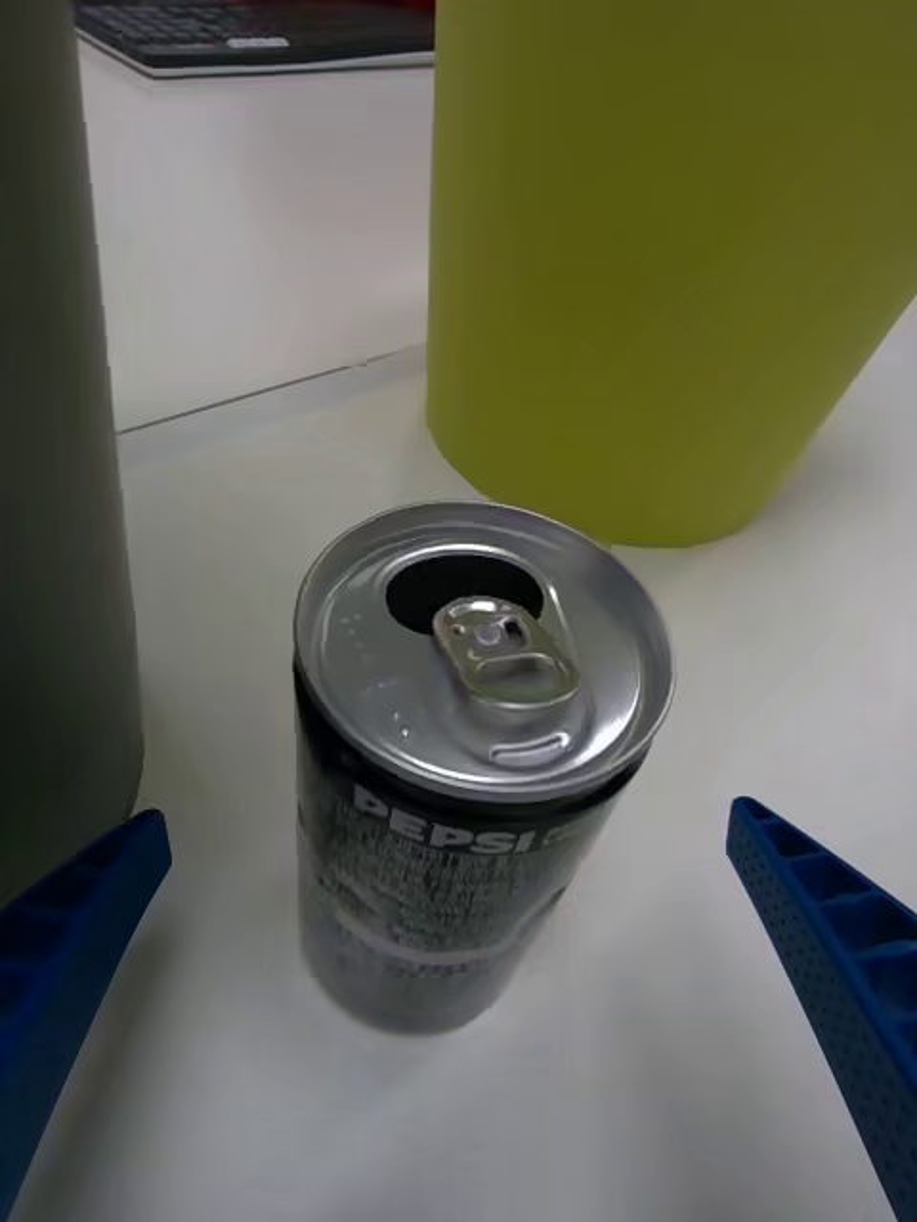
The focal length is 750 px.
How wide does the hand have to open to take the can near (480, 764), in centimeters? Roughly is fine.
5 centimeters

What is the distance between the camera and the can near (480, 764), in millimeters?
90 millimeters

